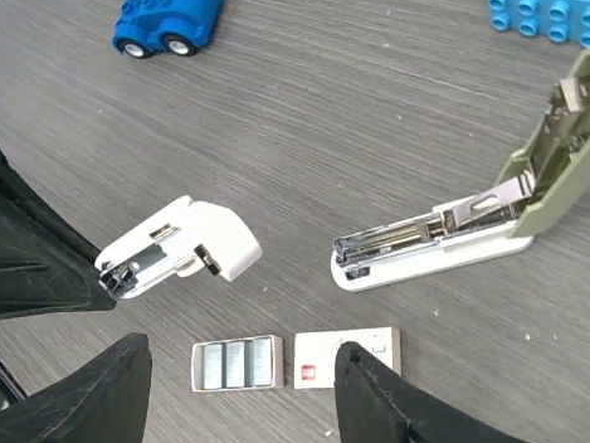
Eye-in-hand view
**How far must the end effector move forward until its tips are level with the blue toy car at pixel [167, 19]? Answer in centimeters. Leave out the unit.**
32.6

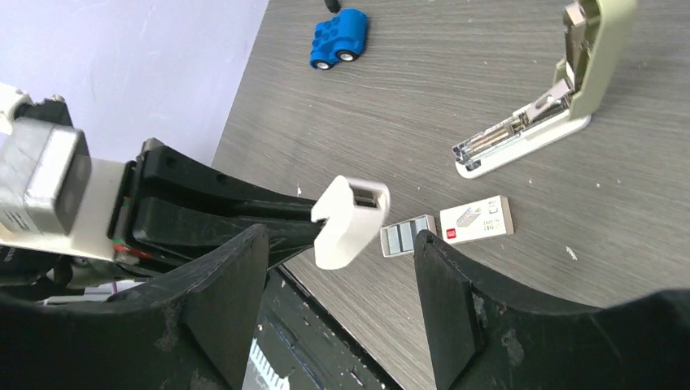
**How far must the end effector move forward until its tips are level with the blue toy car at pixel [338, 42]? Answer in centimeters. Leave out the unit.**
34.3

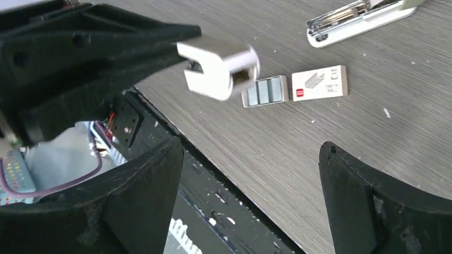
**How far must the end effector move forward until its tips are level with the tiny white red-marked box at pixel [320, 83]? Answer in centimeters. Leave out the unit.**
13.1

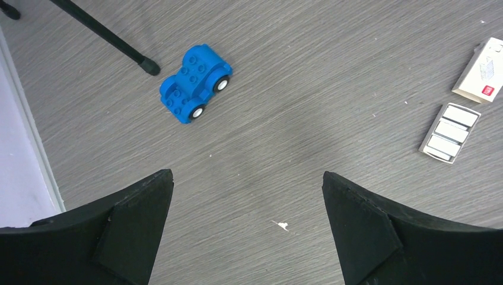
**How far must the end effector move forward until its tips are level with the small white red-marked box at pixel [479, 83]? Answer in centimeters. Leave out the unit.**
11.8

